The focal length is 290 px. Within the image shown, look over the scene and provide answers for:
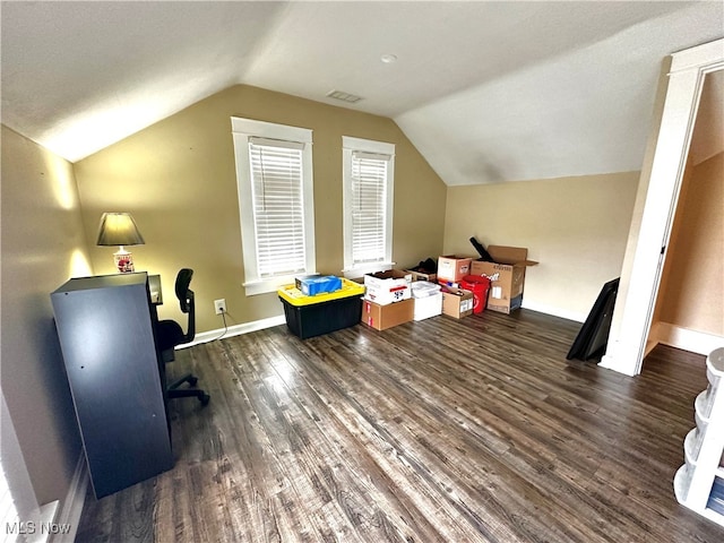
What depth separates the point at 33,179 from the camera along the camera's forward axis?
1.46 meters

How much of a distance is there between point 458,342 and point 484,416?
1.10 meters

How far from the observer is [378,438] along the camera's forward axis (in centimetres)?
175

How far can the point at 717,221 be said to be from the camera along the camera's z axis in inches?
101

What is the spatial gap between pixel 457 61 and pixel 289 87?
1.59 meters

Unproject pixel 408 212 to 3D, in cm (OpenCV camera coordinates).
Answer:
(70, -88, 433)

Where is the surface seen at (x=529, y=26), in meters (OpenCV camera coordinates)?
(1.08, -1.57, 1.87)

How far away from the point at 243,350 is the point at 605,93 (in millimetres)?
3903

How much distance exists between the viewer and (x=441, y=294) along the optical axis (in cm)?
372

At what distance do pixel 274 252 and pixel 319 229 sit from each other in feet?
2.01

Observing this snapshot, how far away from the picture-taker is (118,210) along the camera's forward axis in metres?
2.43

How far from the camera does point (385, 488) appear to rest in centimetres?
143

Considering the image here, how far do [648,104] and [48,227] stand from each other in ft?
13.9

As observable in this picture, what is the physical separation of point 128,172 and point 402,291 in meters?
2.81

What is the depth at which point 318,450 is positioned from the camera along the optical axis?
65.4 inches

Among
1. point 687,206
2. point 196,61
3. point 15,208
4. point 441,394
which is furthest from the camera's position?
point 687,206

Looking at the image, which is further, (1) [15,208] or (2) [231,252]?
(2) [231,252]

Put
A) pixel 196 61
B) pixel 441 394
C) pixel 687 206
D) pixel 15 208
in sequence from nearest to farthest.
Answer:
pixel 15 208 → pixel 196 61 → pixel 441 394 → pixel 687 206

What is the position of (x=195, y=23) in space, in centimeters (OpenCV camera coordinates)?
(-75, -112, 131)

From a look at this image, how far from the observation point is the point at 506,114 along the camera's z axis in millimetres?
3012

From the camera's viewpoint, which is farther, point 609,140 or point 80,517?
point 609,140

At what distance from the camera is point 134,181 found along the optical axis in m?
2.46
